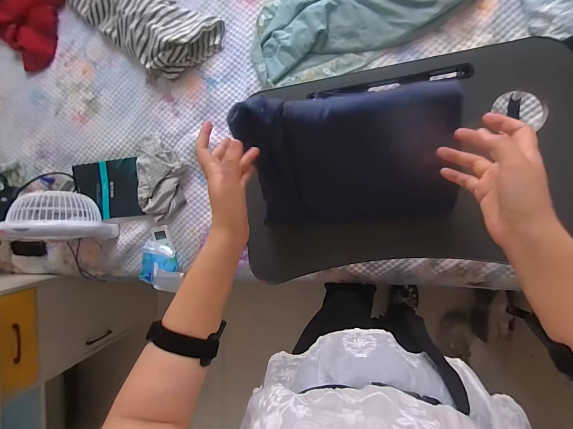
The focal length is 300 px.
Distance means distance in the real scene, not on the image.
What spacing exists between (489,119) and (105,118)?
42.58 inches

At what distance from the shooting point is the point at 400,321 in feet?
4.10

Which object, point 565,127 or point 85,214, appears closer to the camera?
point 565,127

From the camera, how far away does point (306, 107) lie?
0.45 meters

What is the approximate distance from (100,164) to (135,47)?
1.268 ft

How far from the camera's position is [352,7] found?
30.73 inches

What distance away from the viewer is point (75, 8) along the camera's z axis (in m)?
0.97

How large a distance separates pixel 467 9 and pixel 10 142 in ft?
4.72

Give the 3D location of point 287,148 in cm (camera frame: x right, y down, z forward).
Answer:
(0.1, -10.5, 47.1)

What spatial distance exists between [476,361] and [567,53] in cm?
120.6

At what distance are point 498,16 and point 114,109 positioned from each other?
1.13 m

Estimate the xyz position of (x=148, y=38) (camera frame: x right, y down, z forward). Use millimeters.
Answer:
(-406, -516, 874)

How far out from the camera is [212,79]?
913 millimetres

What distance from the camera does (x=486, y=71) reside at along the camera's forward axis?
1.683 feet

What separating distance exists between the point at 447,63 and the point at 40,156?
1.25 meters

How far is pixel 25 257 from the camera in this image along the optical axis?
43.28 inches

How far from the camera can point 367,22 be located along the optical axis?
2.568ft

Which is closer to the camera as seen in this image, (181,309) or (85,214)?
(181,309)

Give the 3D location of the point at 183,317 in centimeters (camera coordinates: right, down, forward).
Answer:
(-12.3, 12.2, 35.5)

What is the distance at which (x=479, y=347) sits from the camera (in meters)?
1.23

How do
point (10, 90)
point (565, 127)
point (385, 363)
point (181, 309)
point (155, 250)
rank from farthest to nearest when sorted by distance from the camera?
point (10, 90), point (155, 250), point (565, 127), point (385, 363), point (181, 309)

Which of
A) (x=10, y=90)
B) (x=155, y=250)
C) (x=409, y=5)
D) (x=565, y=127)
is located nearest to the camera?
(x=565, y=127)
